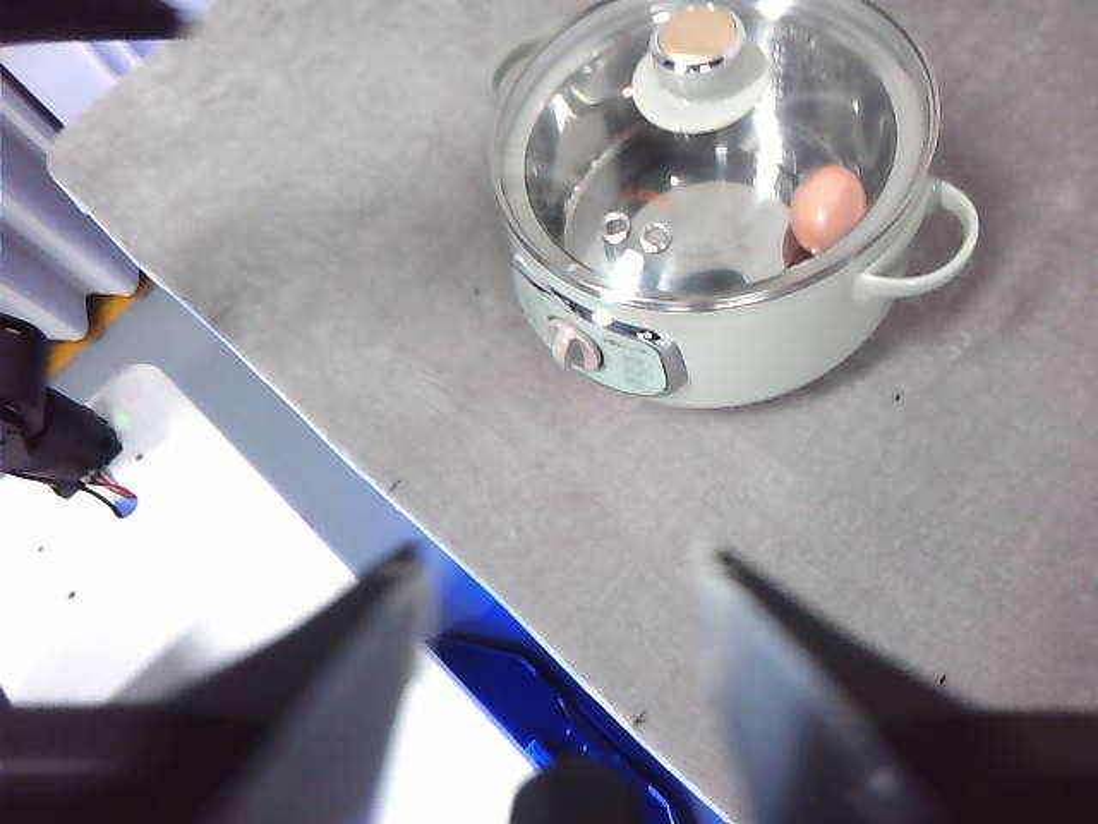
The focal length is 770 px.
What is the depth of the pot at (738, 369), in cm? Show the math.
Real span ≈ 24.4 cm
Opposite edges: (498, 204), (971, 204)
Apparent span = 971 - 498 = 473 px
Distance from the camera = focal length × real span / apparent span = 770 × 24.4 / 473 = 39.7 cm
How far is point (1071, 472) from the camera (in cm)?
43.9
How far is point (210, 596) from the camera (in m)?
0.52
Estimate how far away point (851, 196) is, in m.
0.45
